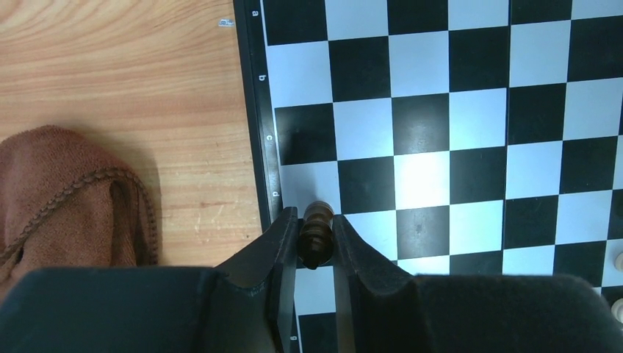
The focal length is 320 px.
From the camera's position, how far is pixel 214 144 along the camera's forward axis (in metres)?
0.19

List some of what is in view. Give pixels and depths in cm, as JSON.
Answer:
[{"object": "board", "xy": [470, 110], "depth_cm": 17.2}, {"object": "brown cloth", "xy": [67, 191], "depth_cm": 15.2}]

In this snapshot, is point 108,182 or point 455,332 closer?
point 455,332

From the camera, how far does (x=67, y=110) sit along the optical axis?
7.25 inches

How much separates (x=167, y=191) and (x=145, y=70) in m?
0.07

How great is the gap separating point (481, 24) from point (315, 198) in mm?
127

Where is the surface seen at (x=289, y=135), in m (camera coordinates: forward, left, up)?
(0.173, 0.015, 0.024)

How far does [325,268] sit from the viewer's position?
19.0cm

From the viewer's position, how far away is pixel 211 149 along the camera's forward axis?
19.1 centimetres

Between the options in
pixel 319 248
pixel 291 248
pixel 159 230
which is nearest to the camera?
pixel 291 248

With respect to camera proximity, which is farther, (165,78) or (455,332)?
(165,78)

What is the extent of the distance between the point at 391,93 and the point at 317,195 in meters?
0.07

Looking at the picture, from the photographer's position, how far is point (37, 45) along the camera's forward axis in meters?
0.18

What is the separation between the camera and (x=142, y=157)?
191 millimetres

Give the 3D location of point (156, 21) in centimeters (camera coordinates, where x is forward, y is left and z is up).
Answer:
(17.5, 9.0, 8.8)

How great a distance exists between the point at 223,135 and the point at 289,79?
0.05 metres

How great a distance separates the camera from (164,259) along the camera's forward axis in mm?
205

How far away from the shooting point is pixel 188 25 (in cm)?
17.6
